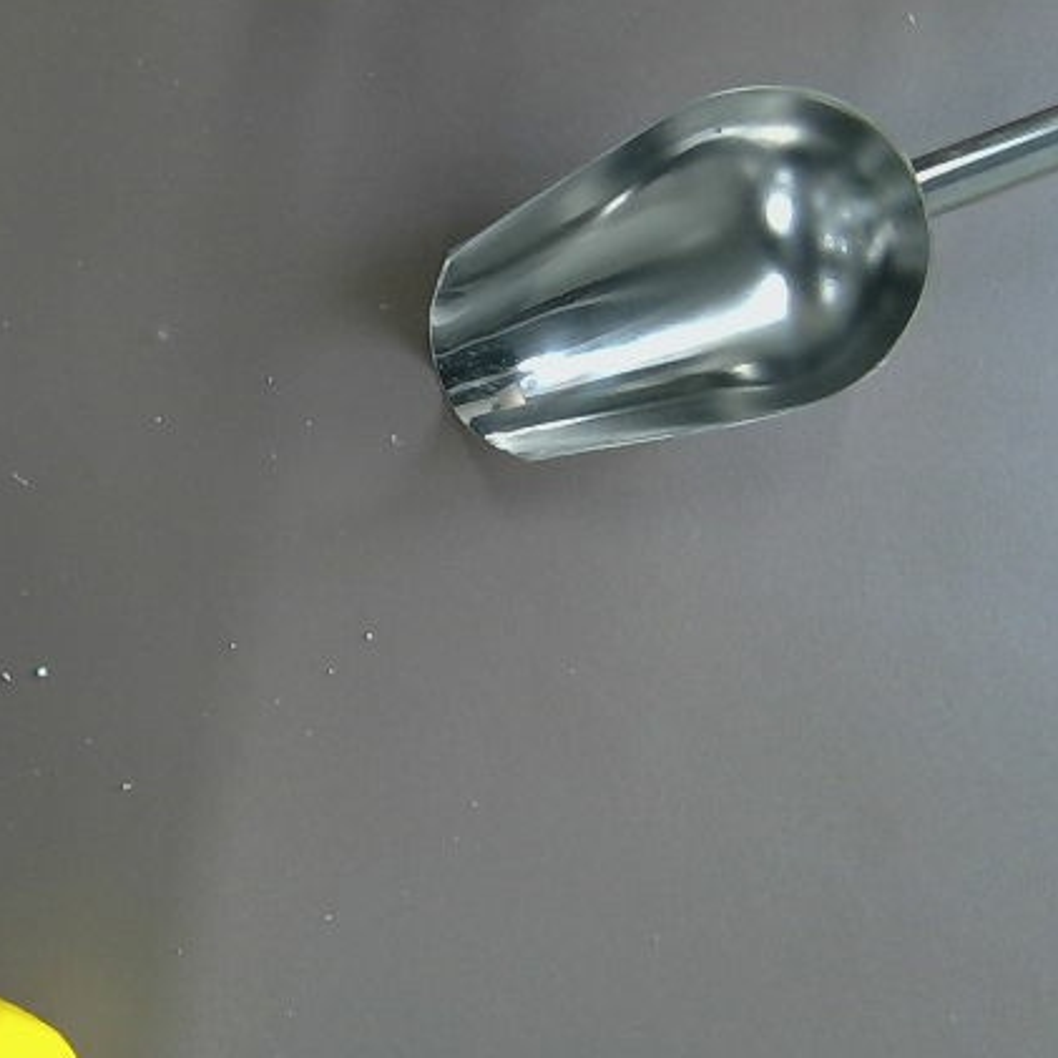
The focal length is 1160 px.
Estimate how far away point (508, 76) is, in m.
0.386
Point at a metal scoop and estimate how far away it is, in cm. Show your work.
Position in the image: (682, 280)
Edges: (743, 88), (879, 360)
Size in pixels = √((879 - 743)² + (360 - 88)²) = 304 px
Actual size ≈ 9.1 cm
Distance = focal length · actual size / size in pixels = 1160 · 9.1 / 304 = 34.7 cm
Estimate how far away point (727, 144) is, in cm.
34.9
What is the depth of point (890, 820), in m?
0.369
